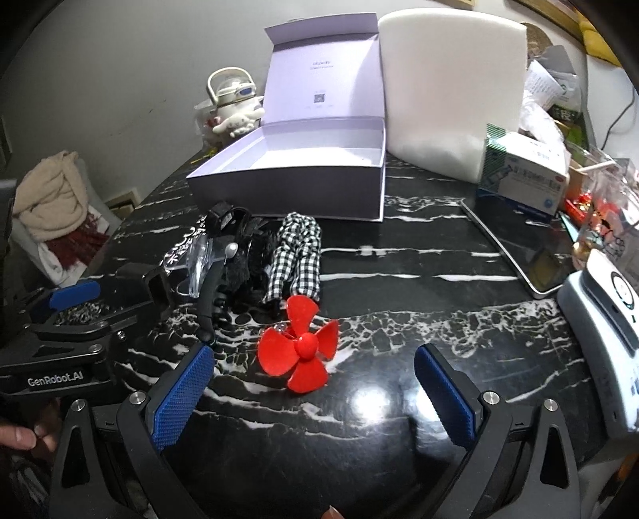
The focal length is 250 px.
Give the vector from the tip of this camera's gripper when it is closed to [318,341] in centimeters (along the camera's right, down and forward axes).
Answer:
(0.1, 0.1, 0.3)

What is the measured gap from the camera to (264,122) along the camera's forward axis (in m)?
0.388

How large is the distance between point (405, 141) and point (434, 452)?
1.237 ft

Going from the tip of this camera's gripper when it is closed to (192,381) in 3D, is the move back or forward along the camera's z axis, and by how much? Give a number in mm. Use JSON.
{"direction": "back", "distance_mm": 44}

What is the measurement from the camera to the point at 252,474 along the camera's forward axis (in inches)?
3.83

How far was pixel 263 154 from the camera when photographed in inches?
16.15

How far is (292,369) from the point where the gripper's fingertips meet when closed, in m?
0.023

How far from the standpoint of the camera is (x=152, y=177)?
755 mm

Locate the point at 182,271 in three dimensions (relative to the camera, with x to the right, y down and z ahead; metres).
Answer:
(-0.115, -0.001, 0.193)

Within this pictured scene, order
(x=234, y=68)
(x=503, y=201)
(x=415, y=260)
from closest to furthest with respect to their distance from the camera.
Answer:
(x=415, y=260)
(x=503, y=201)
(x=234, y=68)

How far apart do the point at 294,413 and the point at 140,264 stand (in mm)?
165

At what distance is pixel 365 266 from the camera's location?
0.194 meters

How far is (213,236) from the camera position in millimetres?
208

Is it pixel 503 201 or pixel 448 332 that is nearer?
pixel 448 332

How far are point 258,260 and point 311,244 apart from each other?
43 millimetres

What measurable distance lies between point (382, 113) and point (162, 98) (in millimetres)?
709

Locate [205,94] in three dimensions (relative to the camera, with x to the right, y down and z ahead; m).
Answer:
(-0.329, -0.535, 0.542)

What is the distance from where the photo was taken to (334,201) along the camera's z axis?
0.755 feet

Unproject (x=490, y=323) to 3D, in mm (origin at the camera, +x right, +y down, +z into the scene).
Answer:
(125, 36, 141)

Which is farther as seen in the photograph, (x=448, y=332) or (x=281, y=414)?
(x=448, y=332)

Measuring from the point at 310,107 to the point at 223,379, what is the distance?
1.388 feet

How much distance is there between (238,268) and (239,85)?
395 millimetres

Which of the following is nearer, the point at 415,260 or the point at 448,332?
the point at 448,332

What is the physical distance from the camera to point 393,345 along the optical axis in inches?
5.68

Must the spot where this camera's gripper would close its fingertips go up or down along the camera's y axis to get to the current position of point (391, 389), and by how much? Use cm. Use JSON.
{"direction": "down", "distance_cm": 3.1}

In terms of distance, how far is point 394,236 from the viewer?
215 mm

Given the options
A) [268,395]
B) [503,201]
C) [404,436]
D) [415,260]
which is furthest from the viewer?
[503,201]
